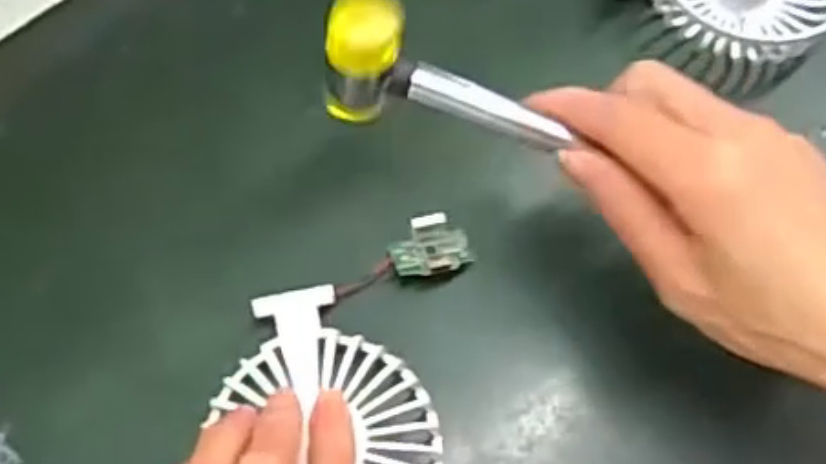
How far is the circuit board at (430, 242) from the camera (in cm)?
41.6
